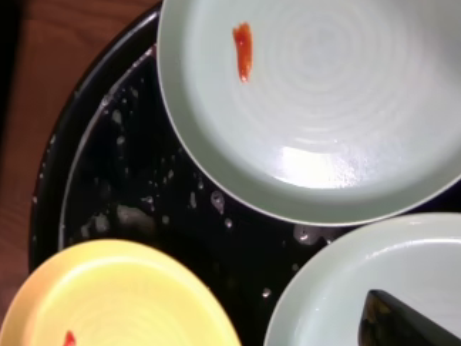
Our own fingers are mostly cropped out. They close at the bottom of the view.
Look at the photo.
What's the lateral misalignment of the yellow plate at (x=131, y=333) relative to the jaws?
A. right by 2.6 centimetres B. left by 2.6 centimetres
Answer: B.
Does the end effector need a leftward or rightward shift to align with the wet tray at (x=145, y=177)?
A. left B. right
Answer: A.
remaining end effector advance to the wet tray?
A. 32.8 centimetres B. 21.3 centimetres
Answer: B.
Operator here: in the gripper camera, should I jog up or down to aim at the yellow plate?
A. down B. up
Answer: A.
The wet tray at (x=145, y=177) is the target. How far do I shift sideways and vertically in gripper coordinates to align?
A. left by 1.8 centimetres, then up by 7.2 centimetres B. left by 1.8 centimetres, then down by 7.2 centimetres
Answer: B.
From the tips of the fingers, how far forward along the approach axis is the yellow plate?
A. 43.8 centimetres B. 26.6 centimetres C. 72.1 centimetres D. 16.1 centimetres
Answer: D.
